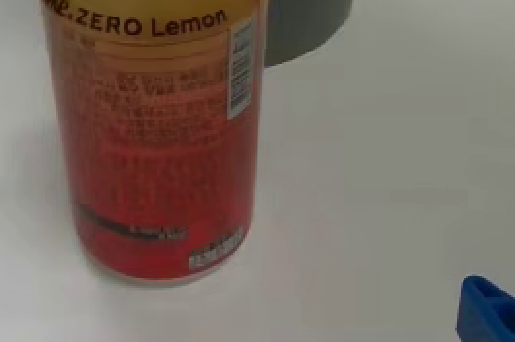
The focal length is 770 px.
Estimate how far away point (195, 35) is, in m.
0.200
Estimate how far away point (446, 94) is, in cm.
34.5
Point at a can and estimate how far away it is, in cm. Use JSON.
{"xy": [154, 26], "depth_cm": 19.6}
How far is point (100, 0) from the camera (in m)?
0.197
